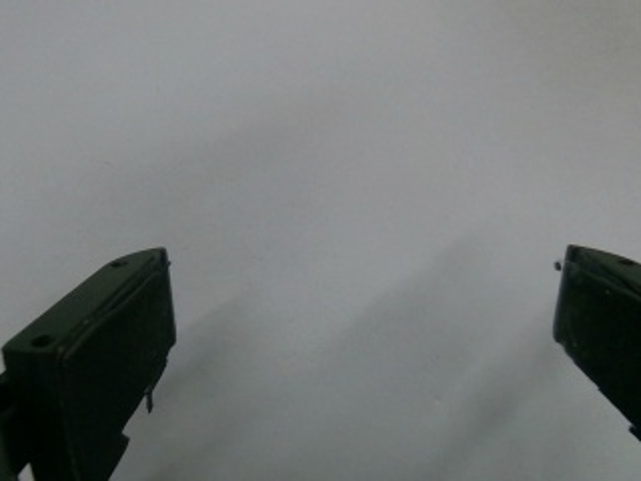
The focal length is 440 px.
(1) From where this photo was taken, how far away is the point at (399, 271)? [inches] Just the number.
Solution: 5.0
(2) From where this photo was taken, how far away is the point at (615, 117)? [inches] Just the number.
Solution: 6.4
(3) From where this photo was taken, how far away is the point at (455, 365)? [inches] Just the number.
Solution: 4.5
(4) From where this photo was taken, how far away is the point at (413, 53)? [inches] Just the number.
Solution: 6.8
